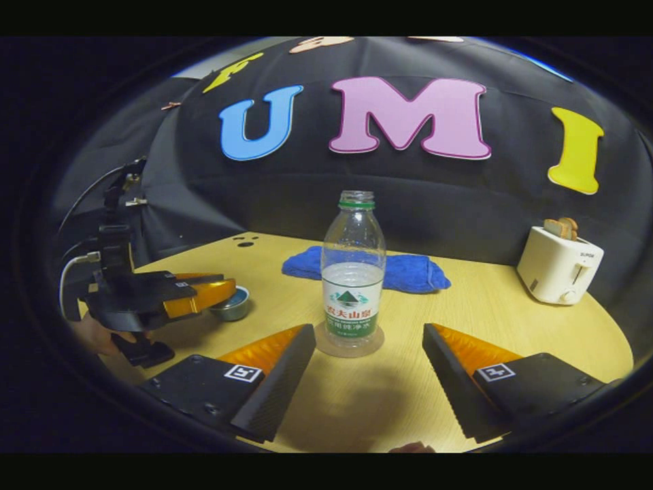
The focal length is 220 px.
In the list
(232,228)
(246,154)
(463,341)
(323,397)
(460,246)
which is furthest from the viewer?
(232,228)

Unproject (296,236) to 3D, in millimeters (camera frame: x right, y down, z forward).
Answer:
(-95, -30, 668)

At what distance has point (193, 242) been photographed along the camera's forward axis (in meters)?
0.79

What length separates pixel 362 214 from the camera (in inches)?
7.43

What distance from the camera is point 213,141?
637mm

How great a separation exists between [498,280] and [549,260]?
141mm

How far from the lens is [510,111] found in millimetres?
253

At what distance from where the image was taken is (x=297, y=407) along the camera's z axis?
16.3cm

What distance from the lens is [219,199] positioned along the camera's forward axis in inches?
29.16

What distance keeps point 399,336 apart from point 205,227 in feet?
2.66

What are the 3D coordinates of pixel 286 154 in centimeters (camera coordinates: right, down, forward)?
(-12.1, -27.7, 54.4)

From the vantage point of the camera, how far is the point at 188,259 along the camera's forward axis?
1.863 ft

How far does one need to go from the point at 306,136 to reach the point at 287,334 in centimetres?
52.9

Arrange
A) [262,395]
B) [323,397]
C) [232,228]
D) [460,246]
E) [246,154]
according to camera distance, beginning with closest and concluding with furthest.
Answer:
[262,395] → [323,397] → [460,246] → [246,154] → [232,228]

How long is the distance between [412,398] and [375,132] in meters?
0.54

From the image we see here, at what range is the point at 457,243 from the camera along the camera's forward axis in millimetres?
456

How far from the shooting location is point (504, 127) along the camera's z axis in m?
0.28

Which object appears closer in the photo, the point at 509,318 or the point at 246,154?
the point at 509,318

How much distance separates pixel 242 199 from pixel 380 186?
46.3 centimetres

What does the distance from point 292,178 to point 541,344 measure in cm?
67.9

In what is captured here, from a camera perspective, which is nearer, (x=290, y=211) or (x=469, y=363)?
(x=469, y=363)

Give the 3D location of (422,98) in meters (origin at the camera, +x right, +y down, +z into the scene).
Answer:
(0.186, -0.373, 0.340)
